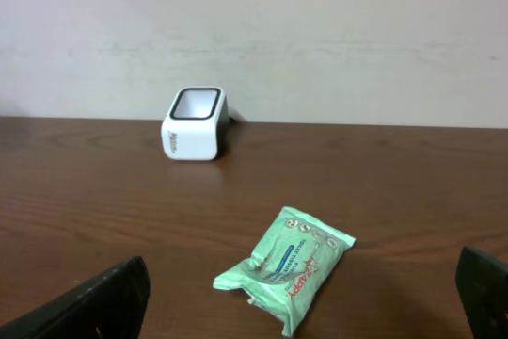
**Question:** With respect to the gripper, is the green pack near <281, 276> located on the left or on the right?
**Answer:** left

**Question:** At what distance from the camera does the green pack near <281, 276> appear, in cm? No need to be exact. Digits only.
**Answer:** 26

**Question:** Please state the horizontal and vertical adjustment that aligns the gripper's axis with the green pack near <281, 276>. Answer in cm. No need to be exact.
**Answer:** left: 1 / down: 12

